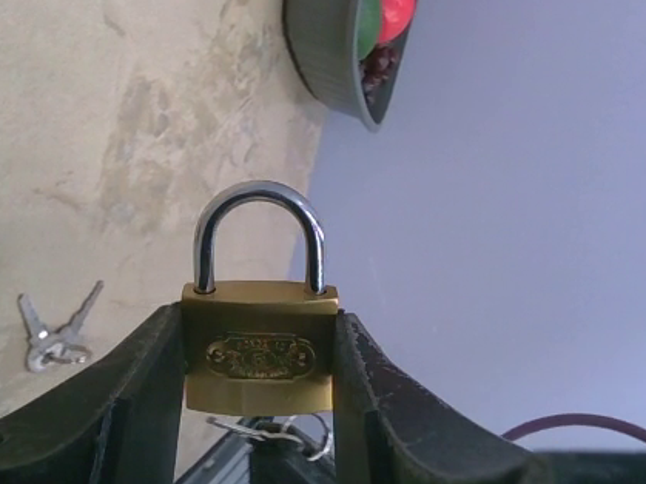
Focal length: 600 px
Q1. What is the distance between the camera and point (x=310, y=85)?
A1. 0.533 m

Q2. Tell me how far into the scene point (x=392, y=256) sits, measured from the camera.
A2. 0.700 m

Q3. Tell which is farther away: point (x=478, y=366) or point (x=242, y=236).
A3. point (x=478, y=366)

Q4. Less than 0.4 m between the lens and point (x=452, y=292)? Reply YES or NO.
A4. NO

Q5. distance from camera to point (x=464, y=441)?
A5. 0.075 m

